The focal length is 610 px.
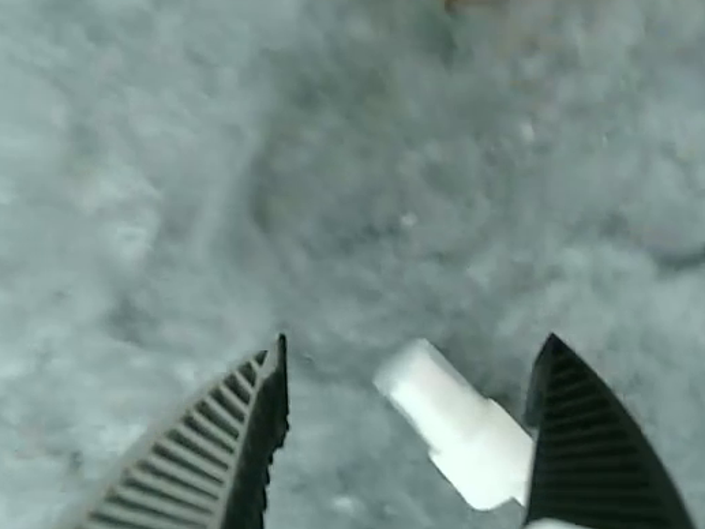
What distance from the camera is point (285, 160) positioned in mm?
157

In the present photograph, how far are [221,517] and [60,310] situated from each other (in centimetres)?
10.0

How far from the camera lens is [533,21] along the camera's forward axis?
153 millimetres

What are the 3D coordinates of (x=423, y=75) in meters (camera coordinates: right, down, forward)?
(0.018, -0.047, 0.155)

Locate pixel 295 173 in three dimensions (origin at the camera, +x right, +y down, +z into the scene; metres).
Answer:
(-0.015, -0.023, 0.157)

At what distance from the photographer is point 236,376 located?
0.115 metres

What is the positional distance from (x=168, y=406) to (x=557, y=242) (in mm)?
110

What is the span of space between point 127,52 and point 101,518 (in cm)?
11.7

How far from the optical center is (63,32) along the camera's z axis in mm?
158

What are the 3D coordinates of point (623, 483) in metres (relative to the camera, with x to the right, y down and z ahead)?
(0.039, 0.031, 0.087)

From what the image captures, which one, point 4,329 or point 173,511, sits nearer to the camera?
point 173,511

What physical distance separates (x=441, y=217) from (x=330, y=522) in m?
0.087

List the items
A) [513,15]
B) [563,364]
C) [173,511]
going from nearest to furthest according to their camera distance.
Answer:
[173,511]
[563,364]
[513,15]

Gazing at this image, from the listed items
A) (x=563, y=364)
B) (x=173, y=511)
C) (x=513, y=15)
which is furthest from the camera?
(x=513, y=15)

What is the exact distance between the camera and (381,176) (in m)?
0.156

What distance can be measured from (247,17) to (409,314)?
0.085m

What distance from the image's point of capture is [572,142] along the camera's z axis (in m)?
0.154

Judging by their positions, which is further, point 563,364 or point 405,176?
point 405,176

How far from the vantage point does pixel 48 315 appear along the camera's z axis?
0.161 meters

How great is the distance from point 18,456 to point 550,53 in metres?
0.173

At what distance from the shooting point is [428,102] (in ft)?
0.508

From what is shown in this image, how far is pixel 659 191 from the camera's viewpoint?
0.507ft
